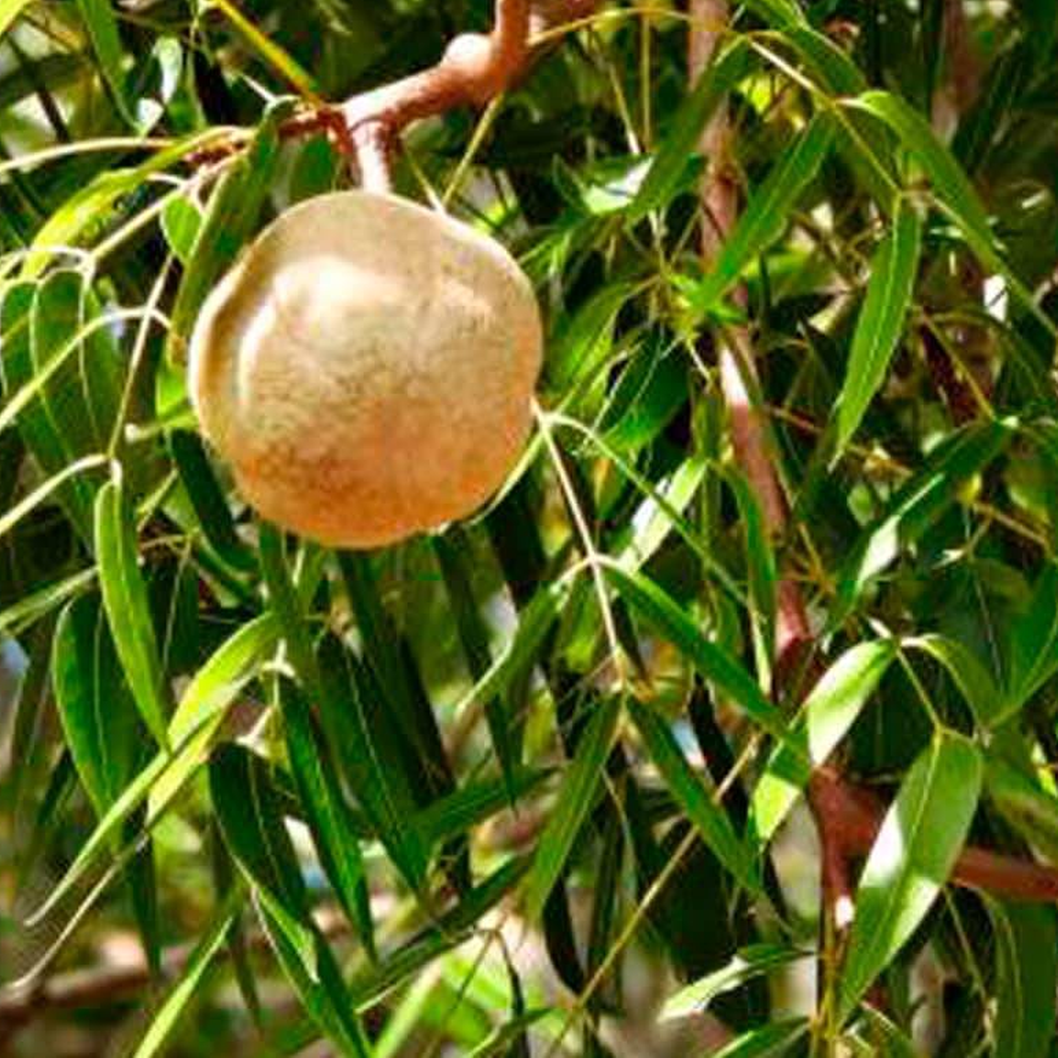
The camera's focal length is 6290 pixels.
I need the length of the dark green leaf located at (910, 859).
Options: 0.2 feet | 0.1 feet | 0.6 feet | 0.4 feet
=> 0.2 feet
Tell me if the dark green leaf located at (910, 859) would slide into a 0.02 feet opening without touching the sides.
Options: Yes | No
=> No
